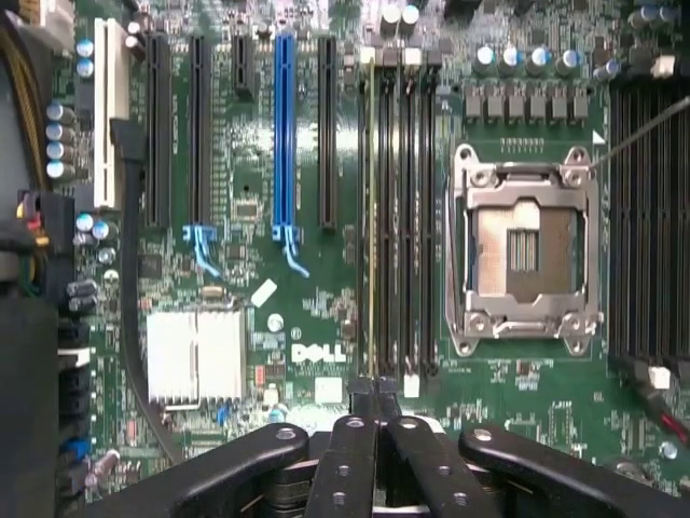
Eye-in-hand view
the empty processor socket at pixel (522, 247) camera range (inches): 8.1
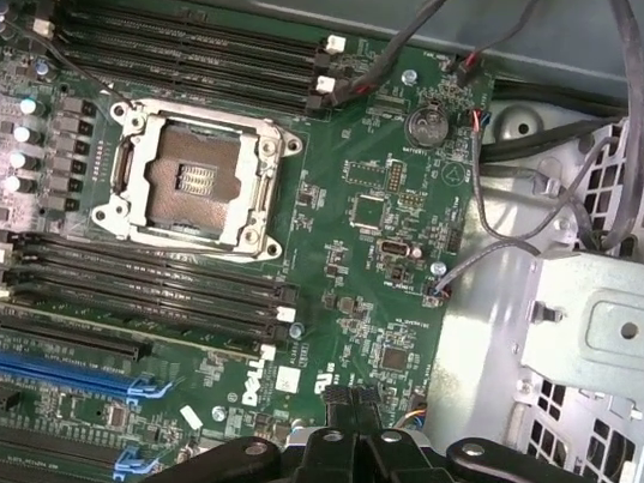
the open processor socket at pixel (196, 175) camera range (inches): 9.9
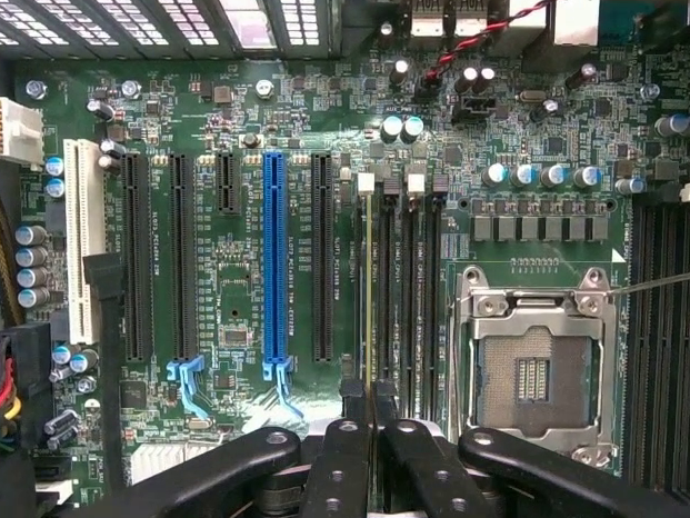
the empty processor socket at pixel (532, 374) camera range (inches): 7.8
